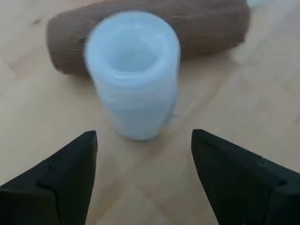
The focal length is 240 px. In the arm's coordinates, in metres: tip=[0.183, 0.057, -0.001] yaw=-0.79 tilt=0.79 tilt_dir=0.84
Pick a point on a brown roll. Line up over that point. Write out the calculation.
Brown roll: pixel (180, 17)
Going straight down, the gripper lands at: (144, 148)
Error right in the picture ≈ 0.021 m
Error up in the picture ≈ 0.061 m
Picture right, in the arm's axes = (cos(yaw), sin(yaw)) = (cos(-0.79), sin(-0.79)) = (0.704, -0.710)
Picture up, in the arm's axes = (-sin(yaw), cos(yaw)) = (0.710, 0.704)
Move = error right · picture right + error up · picture up = 0.021 · (0.704, -0.710) + 0.061 · (0.710, 0.704) = (0.058, 0.028) m
Target = tip + move = (0.183, 0.057) + (0.058, 0.028) = (0.241, 0.085) m
Distance to move = √(0.058² + 0.028²) = 0.064 m
Lined up before moving (within 0.02 m)? 0.064 ≥ 0.02, so no
